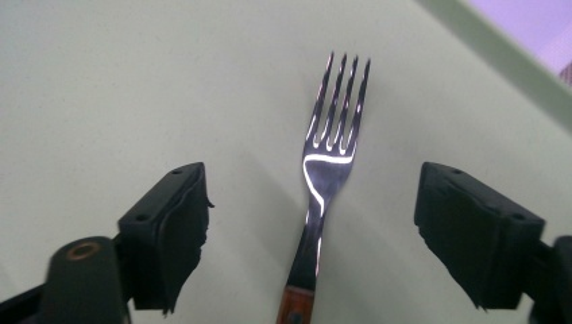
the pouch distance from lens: Not in frame
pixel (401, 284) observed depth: 131 mm
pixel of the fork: (329, 162)
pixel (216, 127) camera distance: 150 mm
